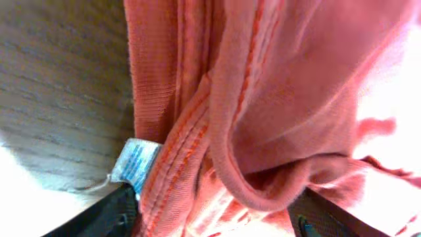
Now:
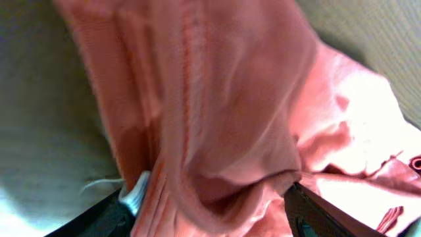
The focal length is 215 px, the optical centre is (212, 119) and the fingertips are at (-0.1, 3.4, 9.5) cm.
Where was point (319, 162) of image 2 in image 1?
[360, 149]
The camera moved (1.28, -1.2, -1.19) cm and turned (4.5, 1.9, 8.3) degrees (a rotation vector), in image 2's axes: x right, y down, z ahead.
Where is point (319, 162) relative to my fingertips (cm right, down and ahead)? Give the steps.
Match in image 1: (360, 149)
Lens distortion: small
Corrected for the turn = (360, 149) rotated by (-4.5, -1.9, -8.3) degrees = (355, 144)
Shift in x = 355 - 319 = 36 px
Pixels from centre = 355 - 212 = 143 px
Depth = (focal length · move right - pixels from centre · move ahead) / shift = (215 · 1.28 - 143 · (-1.19)) / 36 = (275.2 - (-170.17)) / 36 = 445.37 / 36 = 12.4 cm
Right of the camera ≈ 6.3 cm
Down from the camera ≈ 2.6 cm
Offset = (right, down, depth) - fingertips = (6.3, 2.6, 12.4) - (-0.1, 3.4, 9.5) = (6.4, -0.8, 2.9) cm
Between the fingers? no
